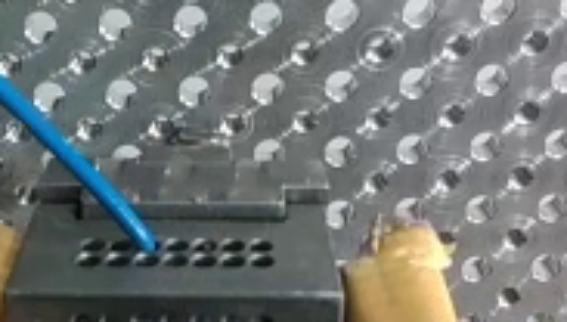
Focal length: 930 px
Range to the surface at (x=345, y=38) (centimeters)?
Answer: 26.1 centimeters from the camera.
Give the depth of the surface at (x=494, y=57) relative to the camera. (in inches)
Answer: Close to 10.5 inches.
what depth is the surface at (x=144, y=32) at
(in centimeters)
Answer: The surface at (x=144, y=32) sits about 25.6 centimeters away.
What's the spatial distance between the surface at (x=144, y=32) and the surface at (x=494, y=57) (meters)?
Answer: My estimate is 0.098 meters.
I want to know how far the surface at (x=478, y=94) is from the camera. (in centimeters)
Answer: 27.2 centimeters, roughly.
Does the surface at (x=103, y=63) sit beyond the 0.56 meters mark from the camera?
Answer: no
